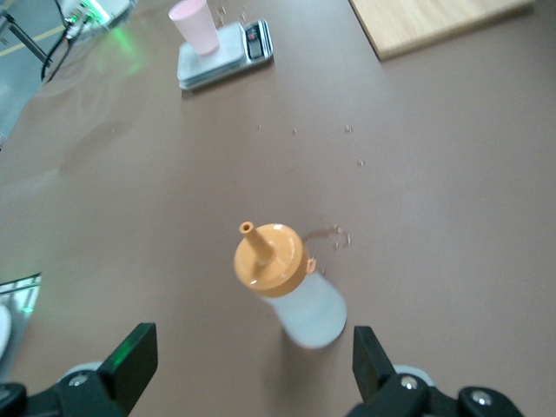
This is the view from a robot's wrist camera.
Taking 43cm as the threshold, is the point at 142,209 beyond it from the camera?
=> yes
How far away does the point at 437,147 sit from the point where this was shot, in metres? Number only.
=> 0.439
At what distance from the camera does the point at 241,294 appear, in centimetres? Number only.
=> 41.2
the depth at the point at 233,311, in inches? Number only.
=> 15.9
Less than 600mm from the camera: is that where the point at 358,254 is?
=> yes
